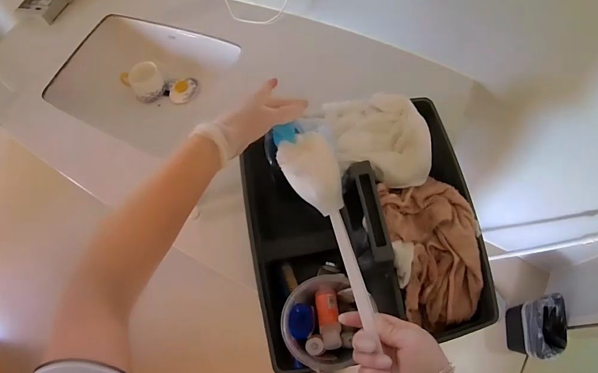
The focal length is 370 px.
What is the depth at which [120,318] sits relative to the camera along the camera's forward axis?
0.289 m

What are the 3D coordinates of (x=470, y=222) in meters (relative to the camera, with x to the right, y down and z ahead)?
(0.253, 0.052, 0.495)

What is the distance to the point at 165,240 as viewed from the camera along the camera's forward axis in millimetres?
346

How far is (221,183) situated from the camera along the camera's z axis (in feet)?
2.074

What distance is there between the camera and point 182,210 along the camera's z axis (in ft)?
1.180

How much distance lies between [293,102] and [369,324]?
290 millimetres

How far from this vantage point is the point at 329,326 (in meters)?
0.460

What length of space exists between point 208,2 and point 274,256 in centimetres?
84.1

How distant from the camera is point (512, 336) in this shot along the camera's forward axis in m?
1.274

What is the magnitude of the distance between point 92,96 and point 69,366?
35.27 inches

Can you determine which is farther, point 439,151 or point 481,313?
point 439,151

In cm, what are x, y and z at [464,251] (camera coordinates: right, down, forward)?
(24.0, 9.3, 48.7)

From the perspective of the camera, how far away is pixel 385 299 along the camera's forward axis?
0.487 meters

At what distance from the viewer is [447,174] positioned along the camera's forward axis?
543 mm

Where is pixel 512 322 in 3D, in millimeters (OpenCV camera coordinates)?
(916, 576, 1292)

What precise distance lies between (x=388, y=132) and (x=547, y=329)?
4.426 feet

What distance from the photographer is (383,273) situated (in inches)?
20.09

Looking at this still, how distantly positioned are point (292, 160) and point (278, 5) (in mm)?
502

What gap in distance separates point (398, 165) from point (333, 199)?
121mm
